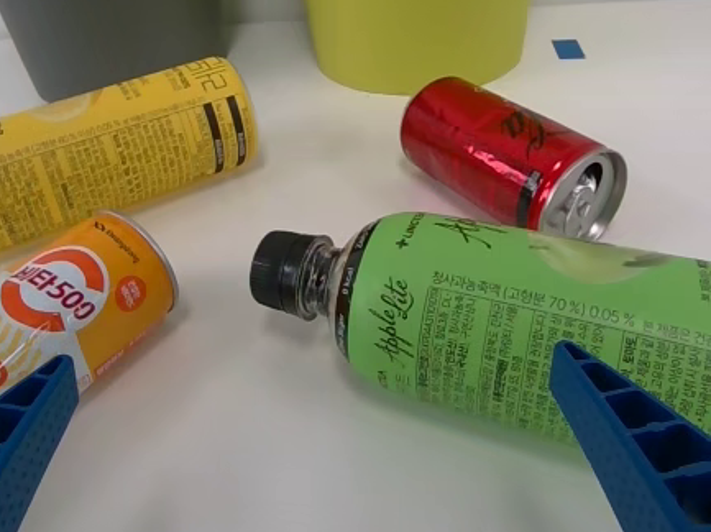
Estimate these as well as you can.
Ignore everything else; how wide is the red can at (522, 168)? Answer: about 50mm
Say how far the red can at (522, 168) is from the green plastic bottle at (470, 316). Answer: about 104mm
